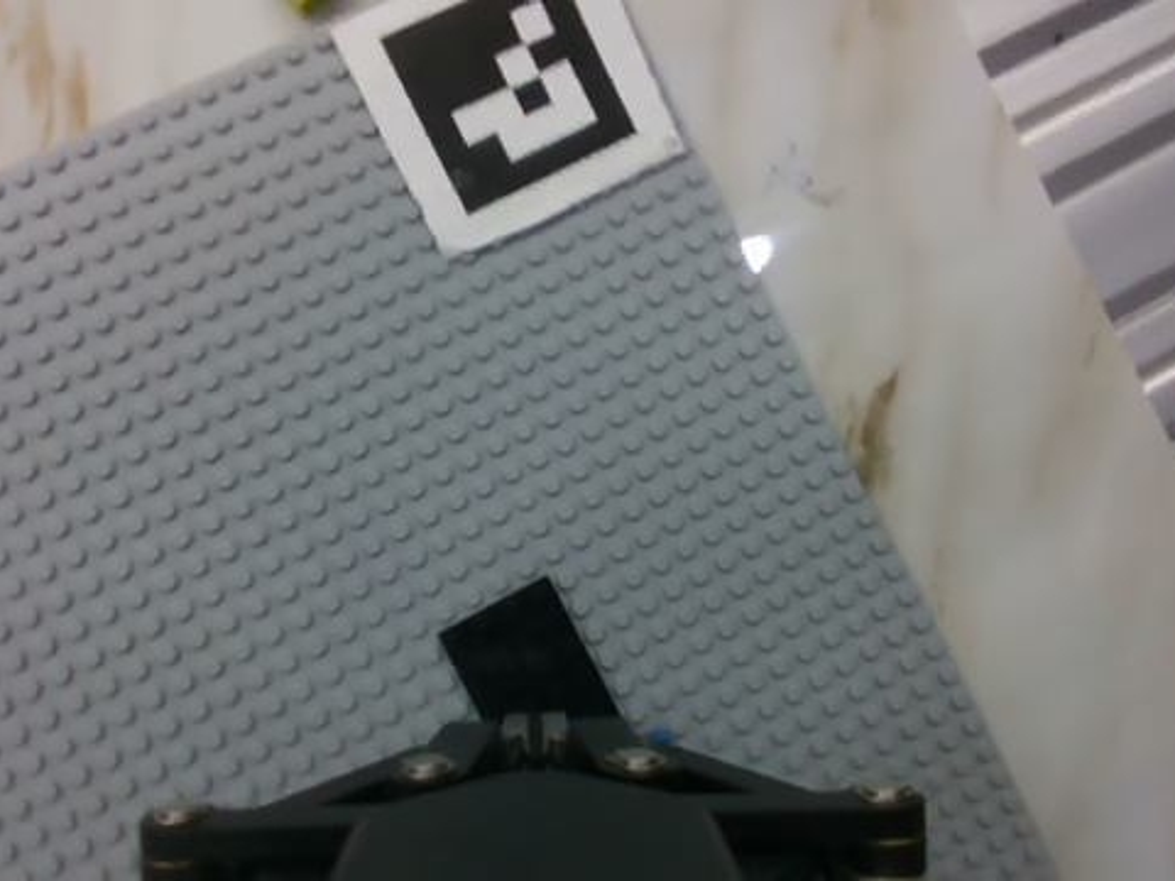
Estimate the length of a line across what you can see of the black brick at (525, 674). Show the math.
Physical size: about 3.2 cm
Opposite edges: (473, 702), (584, 644)
Size in the image = sqrt((584 - 473)^2 + (702 - 644)^2) = 125 px
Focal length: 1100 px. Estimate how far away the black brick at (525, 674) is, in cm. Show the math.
Distance from the camera = focal length * physical size / size in the image = 1100 * 3.2 / 125 = 28.2 cm
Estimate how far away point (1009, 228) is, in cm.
30.9
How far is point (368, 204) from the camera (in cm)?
28.1
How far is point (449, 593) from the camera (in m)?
0.285
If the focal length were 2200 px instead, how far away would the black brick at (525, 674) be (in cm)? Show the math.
Distance from the camera = focal length * physical size / size in the image = 2200 * 3.2 / 125 = 56.3 cm
